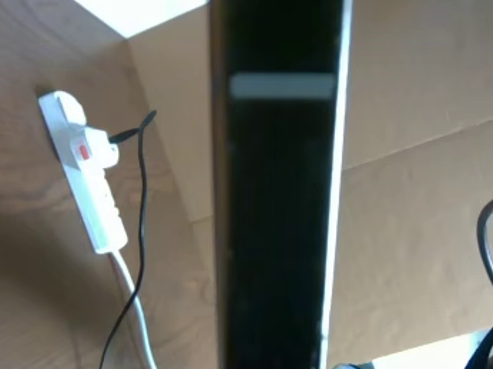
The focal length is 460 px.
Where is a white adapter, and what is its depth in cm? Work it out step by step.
Pixel: (87, 154)
Edges: (65, 93), (123, 244)
Apparent size = √((123 - 65)² + (244 - 93)²) = 162 px
Real size ≈ 20.2 cm
Depth = focal length · real size / apparent size = 460 · 20.2 / 162 = 57.4 cm
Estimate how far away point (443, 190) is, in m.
0.888
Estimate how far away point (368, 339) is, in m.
0.972
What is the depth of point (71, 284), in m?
0.515
